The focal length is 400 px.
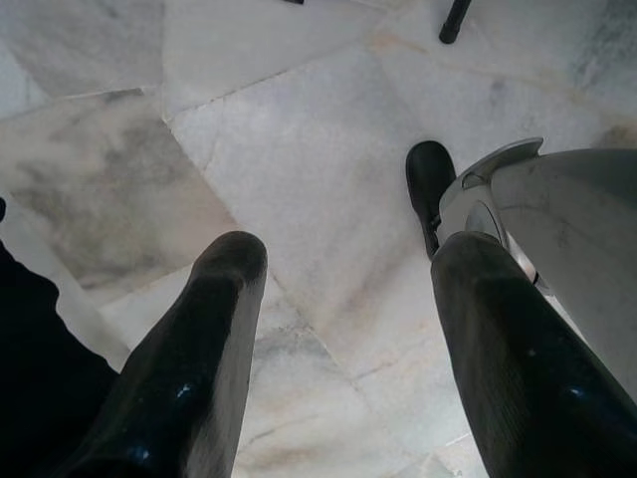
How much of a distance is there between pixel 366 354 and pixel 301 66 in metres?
0.444

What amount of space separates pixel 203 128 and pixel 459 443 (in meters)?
0.643

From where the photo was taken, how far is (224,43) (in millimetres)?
565

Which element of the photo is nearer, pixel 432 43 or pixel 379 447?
pixel 432 43

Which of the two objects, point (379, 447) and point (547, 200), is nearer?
point (547, 200)

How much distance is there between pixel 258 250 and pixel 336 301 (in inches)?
21.24

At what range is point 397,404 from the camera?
0.653 metres

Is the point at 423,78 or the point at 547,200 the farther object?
the point at 423,78

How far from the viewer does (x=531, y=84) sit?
540mm

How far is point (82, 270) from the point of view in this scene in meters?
0.659

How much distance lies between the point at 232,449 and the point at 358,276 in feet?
1.793

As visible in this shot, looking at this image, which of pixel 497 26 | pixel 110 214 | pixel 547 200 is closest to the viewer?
pixel 547 200

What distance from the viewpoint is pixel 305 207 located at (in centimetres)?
60.3

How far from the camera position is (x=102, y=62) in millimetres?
587

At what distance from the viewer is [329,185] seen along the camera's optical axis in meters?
0.593

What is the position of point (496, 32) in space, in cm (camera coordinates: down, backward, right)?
(-28.1, -53.1, 23.6)

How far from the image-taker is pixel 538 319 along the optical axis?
66mm

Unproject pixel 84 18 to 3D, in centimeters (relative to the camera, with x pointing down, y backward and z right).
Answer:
(-32.6, -57.8, -34.2)

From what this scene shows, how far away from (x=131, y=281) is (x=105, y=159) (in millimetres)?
196

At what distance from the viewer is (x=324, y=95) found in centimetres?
56.7

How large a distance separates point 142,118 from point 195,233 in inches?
7.45

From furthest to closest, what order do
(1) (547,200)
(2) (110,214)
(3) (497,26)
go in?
(2) (110,214)
(3) (497,26)
(1) (547,200)

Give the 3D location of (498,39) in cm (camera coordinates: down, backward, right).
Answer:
(-27.2, -53.3, 24.0)
